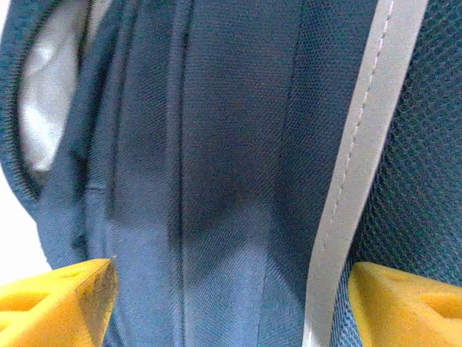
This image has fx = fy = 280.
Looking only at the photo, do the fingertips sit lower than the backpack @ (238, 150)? Yes.
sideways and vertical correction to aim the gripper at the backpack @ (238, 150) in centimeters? 0.1 centimeters right and 3.7 centimeters up, then it's aligned.
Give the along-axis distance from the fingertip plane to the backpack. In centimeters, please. 1.9 centimeters or so.
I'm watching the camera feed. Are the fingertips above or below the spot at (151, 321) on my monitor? In the camera image, the fingertips are above the spot at (151, 321).
